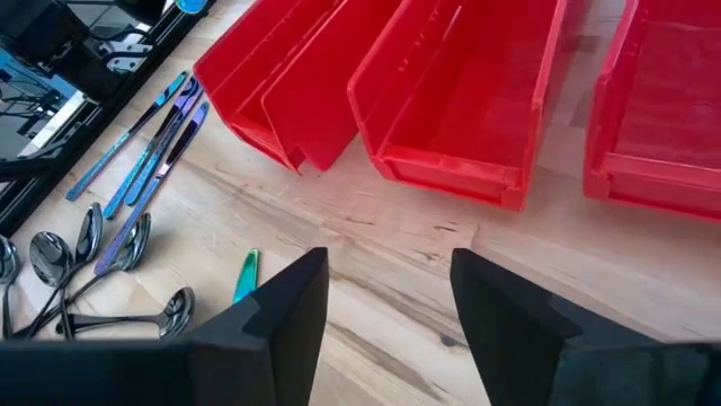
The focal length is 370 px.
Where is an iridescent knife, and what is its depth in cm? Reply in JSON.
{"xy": [163, 97], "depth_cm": 49.7}
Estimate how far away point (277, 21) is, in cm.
31.0
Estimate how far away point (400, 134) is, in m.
0.252
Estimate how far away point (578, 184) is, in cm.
23.1
